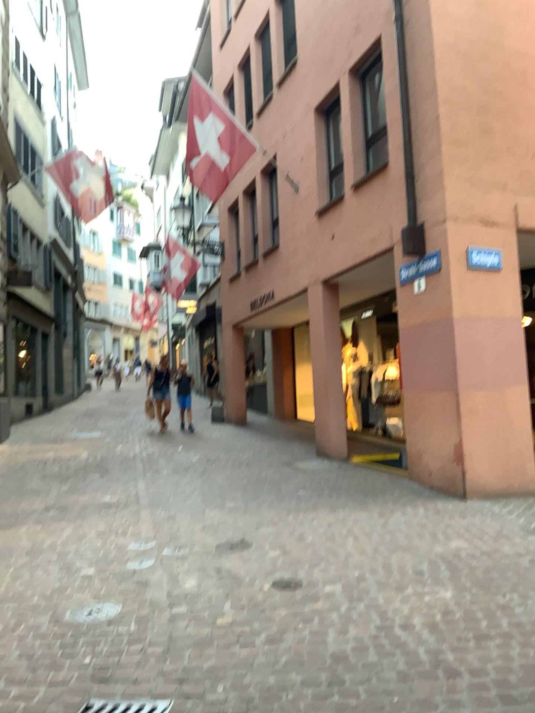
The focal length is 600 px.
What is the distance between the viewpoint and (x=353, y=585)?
12.0 feet

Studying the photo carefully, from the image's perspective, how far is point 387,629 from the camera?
302cm

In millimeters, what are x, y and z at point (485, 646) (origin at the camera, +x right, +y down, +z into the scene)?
(1031, 1404, 2816)

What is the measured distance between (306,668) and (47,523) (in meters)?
2.98

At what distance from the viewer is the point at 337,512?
4836 mm

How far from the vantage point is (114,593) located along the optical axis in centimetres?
376

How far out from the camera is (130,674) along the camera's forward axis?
104 inches

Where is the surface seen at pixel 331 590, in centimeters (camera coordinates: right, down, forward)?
(39, 146, 361)

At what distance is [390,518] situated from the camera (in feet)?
15.1

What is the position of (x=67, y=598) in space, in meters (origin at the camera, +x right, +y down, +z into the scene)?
(-1.21, 1.52, 3.63)

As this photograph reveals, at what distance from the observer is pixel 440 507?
4.76 meters

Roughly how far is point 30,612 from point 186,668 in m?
1.19

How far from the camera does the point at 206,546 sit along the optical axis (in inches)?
174

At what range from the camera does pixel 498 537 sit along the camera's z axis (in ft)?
13.3
